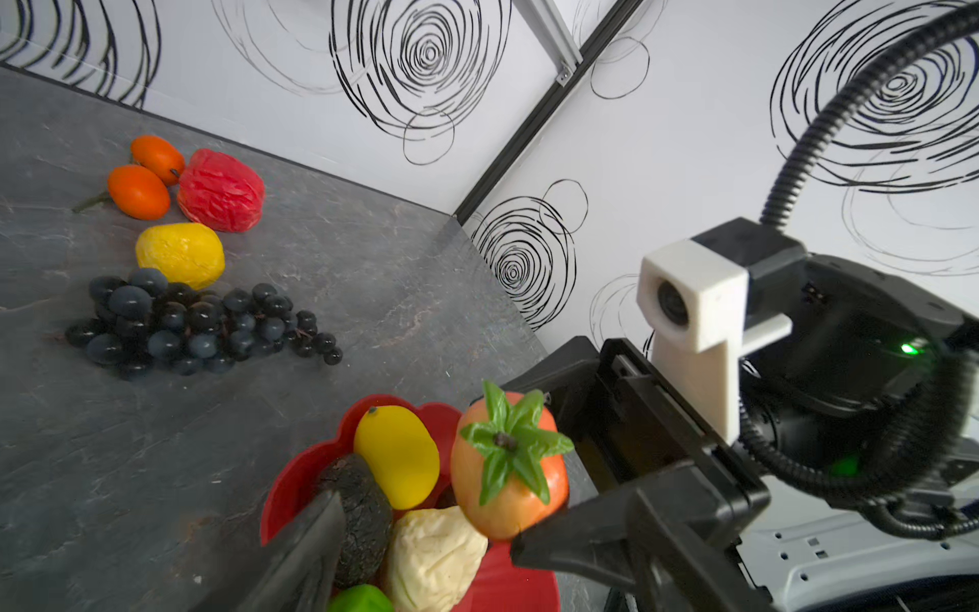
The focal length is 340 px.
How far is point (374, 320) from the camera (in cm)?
44.1
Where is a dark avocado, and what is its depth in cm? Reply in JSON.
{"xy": [363, 508], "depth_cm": 22.5}
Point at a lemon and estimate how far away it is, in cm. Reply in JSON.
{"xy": [398, 455], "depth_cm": 26.3}
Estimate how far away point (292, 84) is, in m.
0.500
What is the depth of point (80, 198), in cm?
28.8
